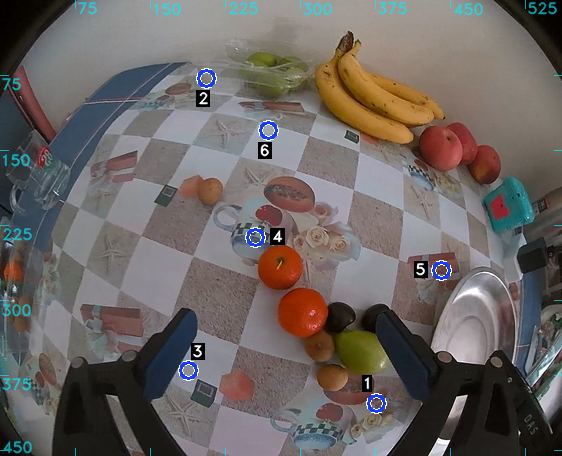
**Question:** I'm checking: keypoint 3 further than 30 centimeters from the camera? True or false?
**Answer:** False.

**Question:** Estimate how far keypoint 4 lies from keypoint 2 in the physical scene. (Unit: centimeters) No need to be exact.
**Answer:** ~33 centimeters.

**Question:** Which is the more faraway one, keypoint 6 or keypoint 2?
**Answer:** Keypoint 2.

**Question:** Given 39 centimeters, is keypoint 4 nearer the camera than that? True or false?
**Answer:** True.

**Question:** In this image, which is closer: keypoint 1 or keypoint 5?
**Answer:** Keypoint 1.

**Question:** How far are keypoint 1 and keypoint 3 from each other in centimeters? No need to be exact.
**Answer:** ~19 centimeters.

